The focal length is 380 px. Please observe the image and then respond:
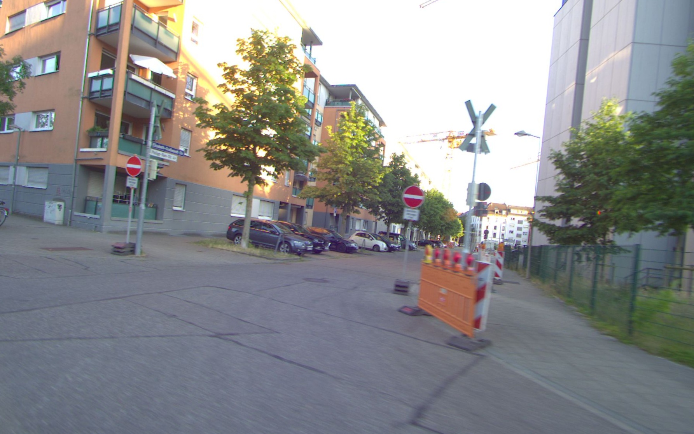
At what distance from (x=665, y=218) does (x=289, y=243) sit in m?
13.9

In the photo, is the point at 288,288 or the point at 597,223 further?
the point at 597,223

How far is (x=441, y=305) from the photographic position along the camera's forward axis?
7.05 meters

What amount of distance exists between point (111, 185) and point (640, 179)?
65.2ft

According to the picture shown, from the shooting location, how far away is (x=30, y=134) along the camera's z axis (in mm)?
20345

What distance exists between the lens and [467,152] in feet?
30.7

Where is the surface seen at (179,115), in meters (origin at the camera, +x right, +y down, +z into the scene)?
(-8.58, -4.97, 19.81)

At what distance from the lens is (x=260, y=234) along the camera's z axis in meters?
18.8

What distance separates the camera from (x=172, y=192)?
19.8m

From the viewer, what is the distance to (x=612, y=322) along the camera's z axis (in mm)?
7852

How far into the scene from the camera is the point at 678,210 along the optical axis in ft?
33.1

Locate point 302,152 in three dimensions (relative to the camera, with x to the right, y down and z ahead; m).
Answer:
(-2.05, -2.84, 17.74)

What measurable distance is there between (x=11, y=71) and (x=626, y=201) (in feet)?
74.1

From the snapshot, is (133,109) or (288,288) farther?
(133,109)

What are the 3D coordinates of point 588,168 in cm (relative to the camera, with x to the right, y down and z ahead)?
(1188, -229, 1892)

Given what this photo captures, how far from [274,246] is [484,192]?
10.1 m

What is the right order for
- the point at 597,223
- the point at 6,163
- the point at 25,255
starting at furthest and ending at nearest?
the point at 6,163 → the point at 597,223 → the point at 25,255

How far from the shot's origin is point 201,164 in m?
21.6

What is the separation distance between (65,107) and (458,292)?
20.7m

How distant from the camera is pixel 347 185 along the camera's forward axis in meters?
28.4

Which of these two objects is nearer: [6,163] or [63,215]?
[63,215]

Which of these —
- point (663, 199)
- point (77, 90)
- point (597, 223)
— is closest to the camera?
point (663, 199)

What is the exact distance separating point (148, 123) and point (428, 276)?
18106mm
